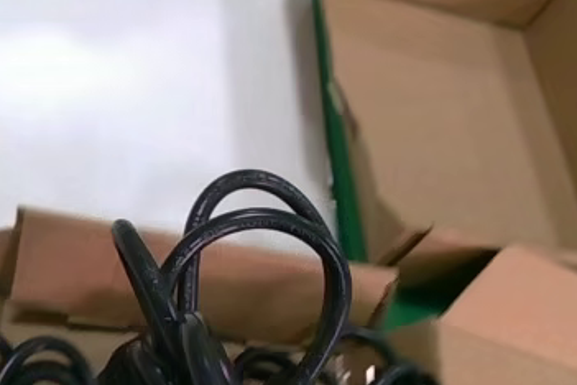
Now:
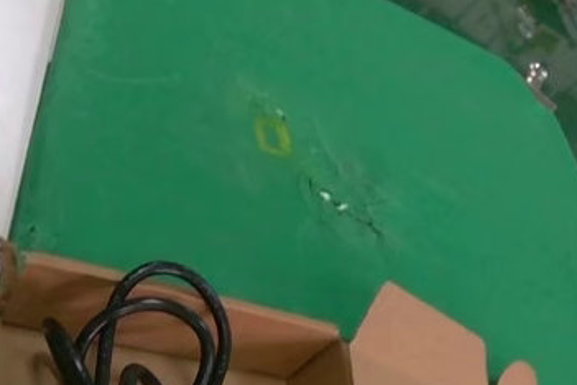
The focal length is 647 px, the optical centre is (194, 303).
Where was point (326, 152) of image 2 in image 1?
out of view
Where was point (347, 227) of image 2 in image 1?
out of view
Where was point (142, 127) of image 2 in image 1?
out of view
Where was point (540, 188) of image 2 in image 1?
out of view
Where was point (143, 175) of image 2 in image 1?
out of view
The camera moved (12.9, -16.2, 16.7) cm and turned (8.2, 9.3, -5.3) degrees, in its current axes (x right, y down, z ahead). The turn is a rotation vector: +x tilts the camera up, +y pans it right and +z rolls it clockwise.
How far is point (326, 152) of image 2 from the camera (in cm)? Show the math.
In image 1: out of view, so can't triangulate
Depth by eye ~ 52.6 cm
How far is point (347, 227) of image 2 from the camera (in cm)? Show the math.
In image 1: out of view, so can't triangulate
Depth by eye ~ 49.0 cm
